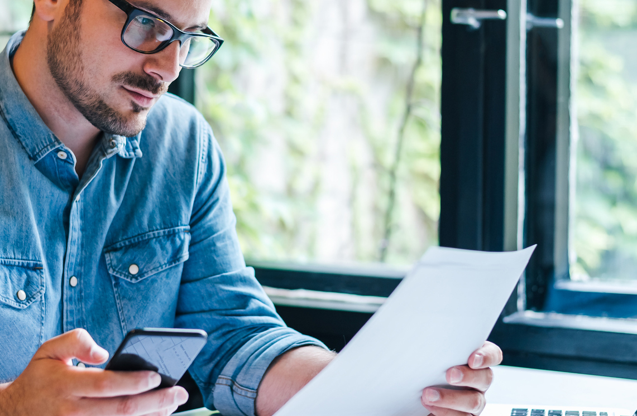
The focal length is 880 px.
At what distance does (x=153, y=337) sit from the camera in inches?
32.5

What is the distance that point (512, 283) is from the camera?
1019 mm

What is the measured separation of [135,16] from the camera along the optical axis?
1.22 meters

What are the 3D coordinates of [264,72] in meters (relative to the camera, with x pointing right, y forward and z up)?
(-0.12, 2.01, 0.31)

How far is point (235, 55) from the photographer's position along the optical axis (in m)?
2.02

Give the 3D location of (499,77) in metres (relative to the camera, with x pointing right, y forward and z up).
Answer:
(0.34, 1.65, 0.24)

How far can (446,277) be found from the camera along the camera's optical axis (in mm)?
922

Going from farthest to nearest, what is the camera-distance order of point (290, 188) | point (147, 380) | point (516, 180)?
point (290, 188)
point (516, 180)
point (147, 380)

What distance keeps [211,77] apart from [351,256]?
0.54m

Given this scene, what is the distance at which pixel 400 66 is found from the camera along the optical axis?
6.05 ft

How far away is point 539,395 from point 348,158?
2.41 feet

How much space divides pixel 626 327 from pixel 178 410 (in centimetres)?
81

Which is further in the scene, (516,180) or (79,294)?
(516,180)

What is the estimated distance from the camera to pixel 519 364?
1.68 metres

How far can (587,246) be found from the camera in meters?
1.72

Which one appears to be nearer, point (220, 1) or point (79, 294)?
point (79, 294)

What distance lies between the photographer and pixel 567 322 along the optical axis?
1.67 m

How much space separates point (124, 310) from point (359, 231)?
0.70 m

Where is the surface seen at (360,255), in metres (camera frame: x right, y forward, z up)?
(0.09, 1.92, -0.10)

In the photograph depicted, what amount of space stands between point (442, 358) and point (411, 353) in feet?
0.20

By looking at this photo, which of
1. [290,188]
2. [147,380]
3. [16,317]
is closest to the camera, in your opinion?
[147,380]

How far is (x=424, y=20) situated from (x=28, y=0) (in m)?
1.11
